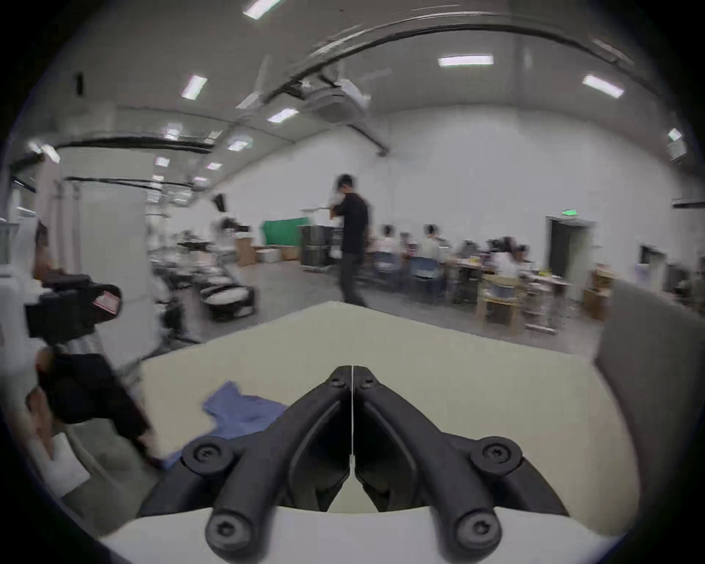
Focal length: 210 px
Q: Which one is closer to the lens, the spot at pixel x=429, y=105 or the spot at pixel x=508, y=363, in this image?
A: the spot at pixel x=508, y=363
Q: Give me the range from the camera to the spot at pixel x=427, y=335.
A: 113.9 cm
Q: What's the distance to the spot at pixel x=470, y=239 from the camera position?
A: 506.2 cm
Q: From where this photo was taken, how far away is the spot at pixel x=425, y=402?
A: 62.2 cm
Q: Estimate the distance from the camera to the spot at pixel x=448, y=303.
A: 341.3 cm
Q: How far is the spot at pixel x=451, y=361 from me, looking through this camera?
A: 86.2 cm
